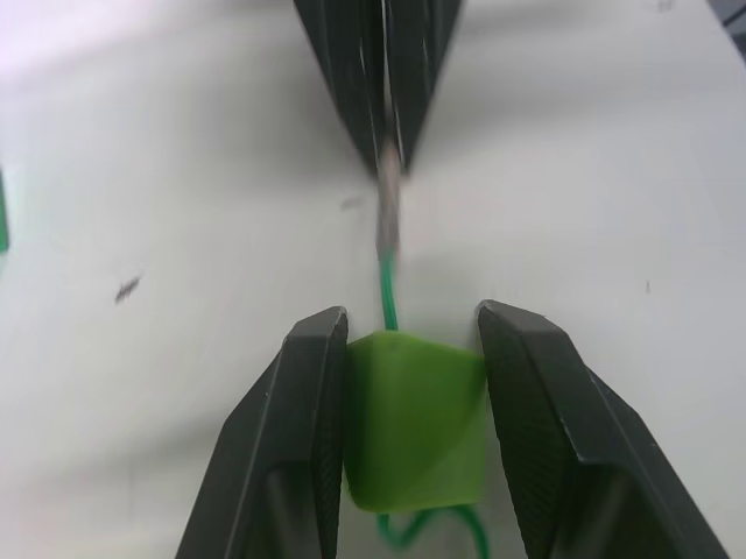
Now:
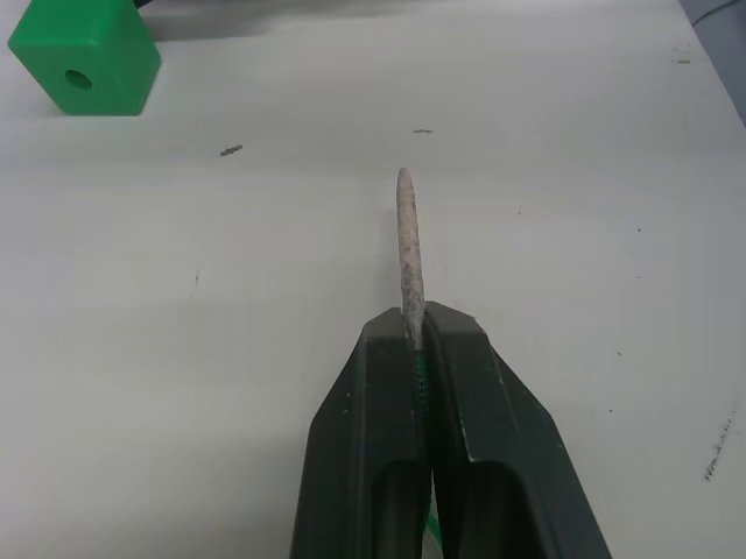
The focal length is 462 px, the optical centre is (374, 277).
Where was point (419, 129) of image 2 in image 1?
[345, 199]
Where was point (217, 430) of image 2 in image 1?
out of view
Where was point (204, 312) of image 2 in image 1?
[141, 533]
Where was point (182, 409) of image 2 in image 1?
out of view
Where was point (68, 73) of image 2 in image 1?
out of view
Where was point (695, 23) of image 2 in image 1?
out of view
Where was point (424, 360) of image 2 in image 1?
on the gripper
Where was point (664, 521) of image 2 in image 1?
out of view
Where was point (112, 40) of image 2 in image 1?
out of view
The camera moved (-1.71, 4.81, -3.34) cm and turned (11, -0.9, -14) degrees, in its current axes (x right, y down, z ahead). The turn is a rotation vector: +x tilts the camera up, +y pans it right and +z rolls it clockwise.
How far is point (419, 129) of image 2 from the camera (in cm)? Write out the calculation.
In image 1: (345, 199)
Lens distortion: small
Without the rotation = (345, 199) rotated by (-11, 0.9, 14) degrees = (361, 284)
Parallax in y = 284 − 129 = 155 px
Pixels from centre = 284 − 277 = 7 px
Depth = (focal length × move down − pixels from centre × move ahead) ÷ parallax = (462 × 4.81 − 7 × (-3.34)) ÷ 155 = (2222.22 − (-23.38)) ÷ 155 = 2245.6 ÷ 155 = 14.5 cm
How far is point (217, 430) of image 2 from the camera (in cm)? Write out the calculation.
In image 1: out of view, so can't triangulate
Estimated depth ≈ 10.3 cm
